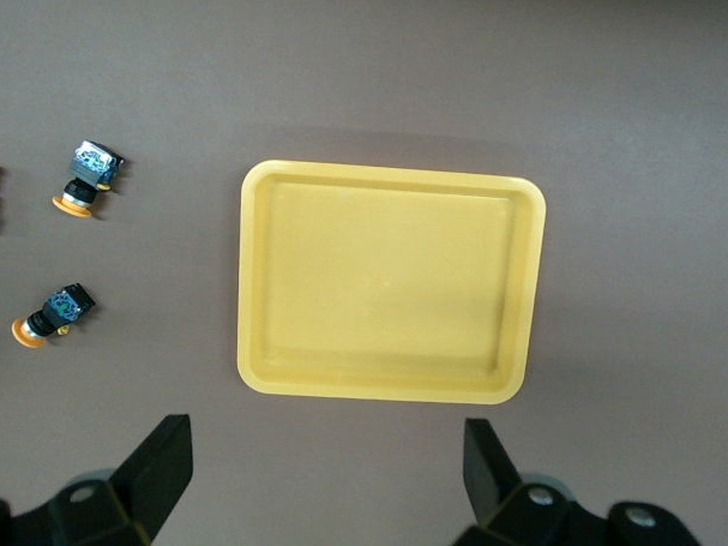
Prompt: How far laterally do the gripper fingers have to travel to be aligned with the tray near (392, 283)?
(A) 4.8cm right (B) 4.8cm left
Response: A

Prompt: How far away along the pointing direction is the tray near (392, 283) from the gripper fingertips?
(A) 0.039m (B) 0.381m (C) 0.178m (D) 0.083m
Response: B

